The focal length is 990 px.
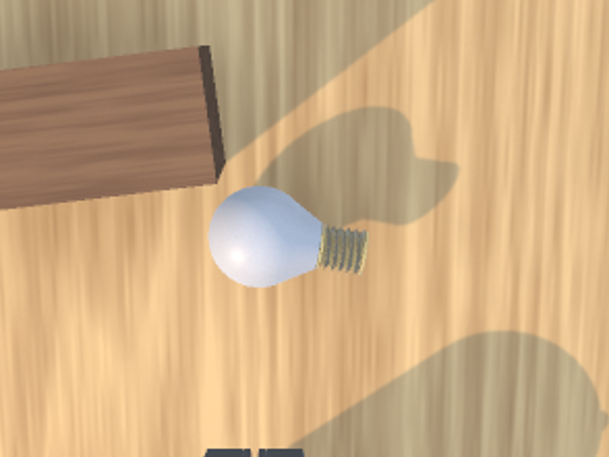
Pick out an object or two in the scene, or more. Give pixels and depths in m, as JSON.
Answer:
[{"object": "bulb", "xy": [278, 238], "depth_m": 0.338}, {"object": "block", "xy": [38, 135], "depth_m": 0.309}]

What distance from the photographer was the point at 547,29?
0.362m

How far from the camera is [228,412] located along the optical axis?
15.21 inches

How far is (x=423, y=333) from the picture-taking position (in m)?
0.382

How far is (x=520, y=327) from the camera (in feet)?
1.257

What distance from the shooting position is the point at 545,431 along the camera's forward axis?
0.391 metres

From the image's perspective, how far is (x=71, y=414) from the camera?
0.385m

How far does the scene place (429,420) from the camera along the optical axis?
0.389m

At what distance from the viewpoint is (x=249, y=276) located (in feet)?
1.125
